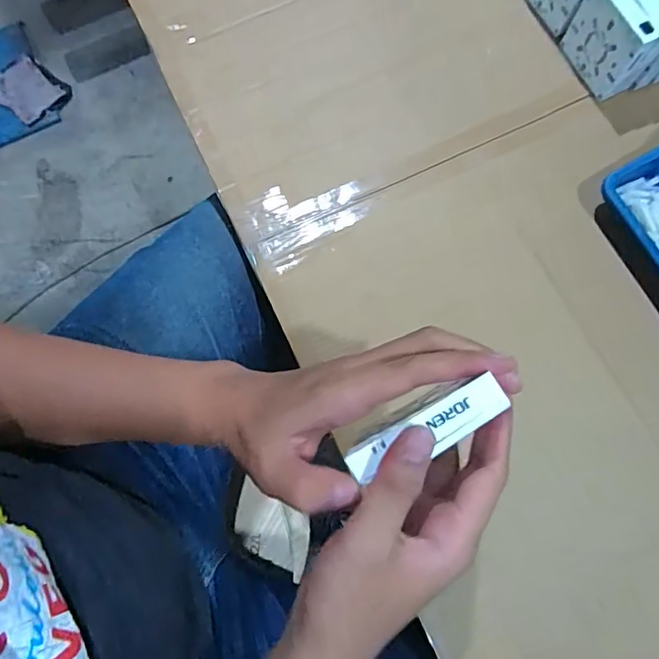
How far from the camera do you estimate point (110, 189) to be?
1365 millimetres

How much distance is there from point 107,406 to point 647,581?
0.482 metres

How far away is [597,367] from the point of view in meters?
0.569

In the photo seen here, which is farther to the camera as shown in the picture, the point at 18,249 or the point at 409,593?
the point at 18,249

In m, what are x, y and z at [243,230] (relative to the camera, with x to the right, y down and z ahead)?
(-0.090, -0.104, 0.532)

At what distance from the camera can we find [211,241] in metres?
0.561

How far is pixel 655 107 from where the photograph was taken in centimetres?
56.4

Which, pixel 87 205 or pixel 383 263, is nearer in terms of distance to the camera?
pixel 383 263

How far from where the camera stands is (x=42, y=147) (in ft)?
4.595

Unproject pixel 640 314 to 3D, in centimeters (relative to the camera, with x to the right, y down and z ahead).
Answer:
(33.8, -1.7, 55.8)

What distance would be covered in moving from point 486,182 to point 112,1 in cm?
134.4

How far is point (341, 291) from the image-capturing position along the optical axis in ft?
1.839

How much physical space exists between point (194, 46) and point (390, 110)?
24.3 cm

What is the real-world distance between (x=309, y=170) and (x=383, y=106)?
0.117 m

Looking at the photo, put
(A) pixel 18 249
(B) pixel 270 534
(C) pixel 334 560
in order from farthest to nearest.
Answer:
(A) pixel 18 249
(B) pixel 270 534
(C) pixel 334 560

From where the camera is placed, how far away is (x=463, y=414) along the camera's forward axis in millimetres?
253

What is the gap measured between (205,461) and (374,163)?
361 millimetres

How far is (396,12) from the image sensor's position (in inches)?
23.63

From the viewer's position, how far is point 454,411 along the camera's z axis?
254 millimetres

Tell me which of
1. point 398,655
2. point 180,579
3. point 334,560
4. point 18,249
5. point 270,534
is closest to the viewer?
point 334,560

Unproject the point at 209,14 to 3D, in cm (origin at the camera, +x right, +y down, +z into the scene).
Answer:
(-14.3, -37.6, 59.8)

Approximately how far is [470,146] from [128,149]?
44.20 inches

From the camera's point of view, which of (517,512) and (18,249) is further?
(18,249)
